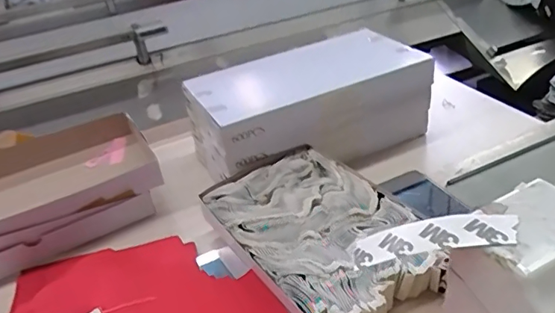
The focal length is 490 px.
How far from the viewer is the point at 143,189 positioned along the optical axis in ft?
1.96

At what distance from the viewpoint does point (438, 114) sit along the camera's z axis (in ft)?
2.50

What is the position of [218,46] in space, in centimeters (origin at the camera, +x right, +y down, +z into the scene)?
(-14.6, -27.1, 120.5)

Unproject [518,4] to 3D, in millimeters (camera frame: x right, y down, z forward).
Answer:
(689, -434, 1400)

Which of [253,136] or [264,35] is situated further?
[264,35]

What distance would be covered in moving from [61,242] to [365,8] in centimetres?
112.1

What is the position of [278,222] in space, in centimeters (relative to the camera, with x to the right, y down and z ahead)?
(0.1, 6.9, 51.2)

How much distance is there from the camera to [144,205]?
2.000 ft

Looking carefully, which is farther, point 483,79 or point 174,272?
point 483,79

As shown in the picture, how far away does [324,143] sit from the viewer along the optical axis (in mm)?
652

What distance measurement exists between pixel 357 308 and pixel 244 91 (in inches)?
14.08

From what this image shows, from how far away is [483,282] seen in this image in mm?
175

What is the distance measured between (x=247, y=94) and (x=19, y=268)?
348 millimetres

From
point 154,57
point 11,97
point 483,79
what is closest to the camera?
point 11,97

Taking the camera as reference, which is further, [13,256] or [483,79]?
[483,79]

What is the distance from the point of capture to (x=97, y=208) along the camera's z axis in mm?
573

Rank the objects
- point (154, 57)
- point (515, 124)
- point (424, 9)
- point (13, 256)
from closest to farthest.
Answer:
1. point (13, 256)
2. point (515, 124)
3. point (154, 57)
4. point (424, 9)

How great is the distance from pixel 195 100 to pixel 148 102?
50.6 cm

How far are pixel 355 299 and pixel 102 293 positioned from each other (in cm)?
22.7

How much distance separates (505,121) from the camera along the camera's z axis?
79.0 cm

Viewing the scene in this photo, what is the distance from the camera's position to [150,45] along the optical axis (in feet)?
3.91

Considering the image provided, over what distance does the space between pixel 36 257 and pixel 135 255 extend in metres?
0.13

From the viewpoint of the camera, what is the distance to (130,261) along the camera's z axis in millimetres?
511
